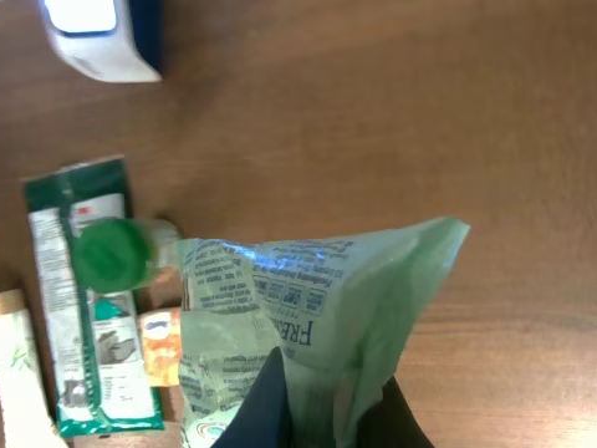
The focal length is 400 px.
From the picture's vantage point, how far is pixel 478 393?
34.1 cm

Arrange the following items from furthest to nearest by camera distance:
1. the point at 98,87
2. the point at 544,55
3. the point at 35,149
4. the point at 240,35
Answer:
the point at 35,149
the point at 98,87
the point at 240,35
the point at 544,55

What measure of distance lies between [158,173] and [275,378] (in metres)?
0.406

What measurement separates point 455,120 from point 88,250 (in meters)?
0.345

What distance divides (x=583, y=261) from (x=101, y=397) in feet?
1.614

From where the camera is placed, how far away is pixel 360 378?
0.074 m

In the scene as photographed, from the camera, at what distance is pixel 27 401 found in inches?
18.35

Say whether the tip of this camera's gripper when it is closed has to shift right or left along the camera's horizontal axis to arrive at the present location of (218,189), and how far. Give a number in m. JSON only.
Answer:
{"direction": "left", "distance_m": 0.087}

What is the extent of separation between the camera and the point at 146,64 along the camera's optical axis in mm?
406

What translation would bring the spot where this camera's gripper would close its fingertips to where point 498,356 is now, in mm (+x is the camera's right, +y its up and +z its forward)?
(166, -79, 241)

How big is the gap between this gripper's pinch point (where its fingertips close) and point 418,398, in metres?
0.308

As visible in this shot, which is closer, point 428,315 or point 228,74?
point 428,315

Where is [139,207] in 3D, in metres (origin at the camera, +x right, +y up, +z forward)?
(-0.174, 0.018, 0.453)

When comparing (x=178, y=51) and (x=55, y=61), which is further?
(x=55, y=61)

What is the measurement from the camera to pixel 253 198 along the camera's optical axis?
41.0cm

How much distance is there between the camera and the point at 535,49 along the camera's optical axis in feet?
1.069

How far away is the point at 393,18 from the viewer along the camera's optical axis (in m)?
0.364

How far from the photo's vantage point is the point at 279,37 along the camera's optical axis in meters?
0.400

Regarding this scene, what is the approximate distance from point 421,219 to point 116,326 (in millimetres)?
333

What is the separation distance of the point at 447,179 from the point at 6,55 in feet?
1.796

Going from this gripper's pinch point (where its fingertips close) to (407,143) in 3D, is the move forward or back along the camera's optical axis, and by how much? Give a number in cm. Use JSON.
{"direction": "forward", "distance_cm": 26.5}

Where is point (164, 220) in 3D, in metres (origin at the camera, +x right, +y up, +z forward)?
(-0.139, 0.003, 0.430)

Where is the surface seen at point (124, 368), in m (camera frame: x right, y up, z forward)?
(-0.183, -0.154, 0.436)

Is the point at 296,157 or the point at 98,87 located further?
the point at 98,87

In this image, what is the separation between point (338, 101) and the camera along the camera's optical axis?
1.248 ft

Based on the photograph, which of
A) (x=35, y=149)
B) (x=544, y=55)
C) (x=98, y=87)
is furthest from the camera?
(x=35, y=149)

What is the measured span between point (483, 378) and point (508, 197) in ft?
0.518
